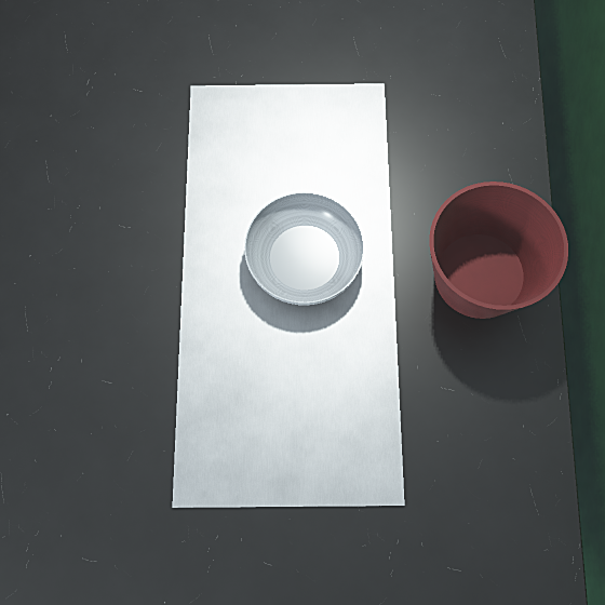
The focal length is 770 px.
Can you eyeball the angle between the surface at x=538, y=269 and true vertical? 12 deg.
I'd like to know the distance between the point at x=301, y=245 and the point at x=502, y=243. 23.3 centimetres.
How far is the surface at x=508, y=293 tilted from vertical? 90 deg.
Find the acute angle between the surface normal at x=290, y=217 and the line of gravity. 34 deg.
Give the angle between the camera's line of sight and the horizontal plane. 72 deg.
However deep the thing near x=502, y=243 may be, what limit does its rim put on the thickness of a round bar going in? 13.4 centimetres.
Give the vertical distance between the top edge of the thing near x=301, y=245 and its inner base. 3.4 centimetres.
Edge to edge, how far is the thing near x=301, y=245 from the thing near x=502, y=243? 7.4 centimetres.
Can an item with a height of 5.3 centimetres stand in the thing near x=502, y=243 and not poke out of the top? Yes.
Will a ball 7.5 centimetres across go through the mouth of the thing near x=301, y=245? Yes.
